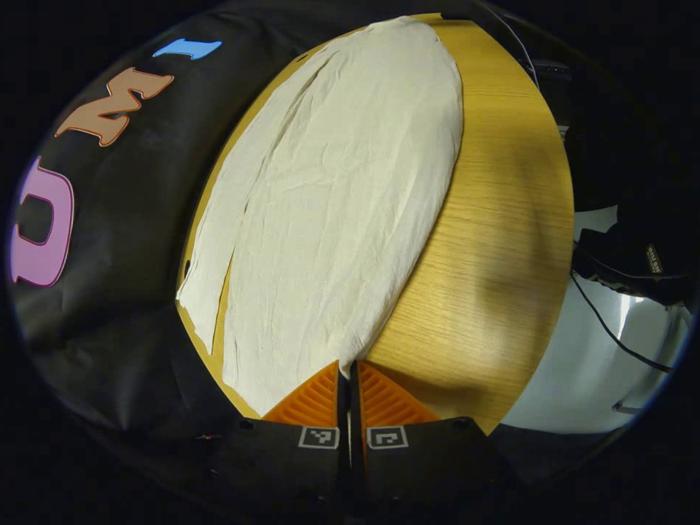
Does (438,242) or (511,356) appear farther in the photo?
(438,242)

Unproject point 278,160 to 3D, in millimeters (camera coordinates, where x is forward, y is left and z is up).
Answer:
(257, 90, 145)

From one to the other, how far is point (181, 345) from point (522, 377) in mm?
784

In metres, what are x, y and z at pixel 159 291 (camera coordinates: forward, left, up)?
(0.507, 0.555, -0.091)

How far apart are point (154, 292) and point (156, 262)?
0.10 metres

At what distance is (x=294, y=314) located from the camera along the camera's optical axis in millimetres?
188

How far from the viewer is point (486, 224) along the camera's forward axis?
10.8 centimetres

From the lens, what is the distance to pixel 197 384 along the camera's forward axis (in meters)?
0.51

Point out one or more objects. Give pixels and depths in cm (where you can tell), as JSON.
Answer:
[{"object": "wooden table", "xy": [499, 240], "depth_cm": 10.2}, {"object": "white floor", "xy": [580, 372]}, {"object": "thin cable", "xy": [615, 340]}]

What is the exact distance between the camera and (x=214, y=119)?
50.3cm

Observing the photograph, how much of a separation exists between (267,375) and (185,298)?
0.38 m

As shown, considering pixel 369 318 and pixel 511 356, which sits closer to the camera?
pixel 511 356

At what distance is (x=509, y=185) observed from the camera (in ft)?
0.33

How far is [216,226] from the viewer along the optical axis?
36.0cm

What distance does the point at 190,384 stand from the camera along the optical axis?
0.49 meters

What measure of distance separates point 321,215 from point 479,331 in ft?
0.49

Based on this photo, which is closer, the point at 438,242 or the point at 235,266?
the point at 438,242

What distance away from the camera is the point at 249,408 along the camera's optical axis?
225 millimetres
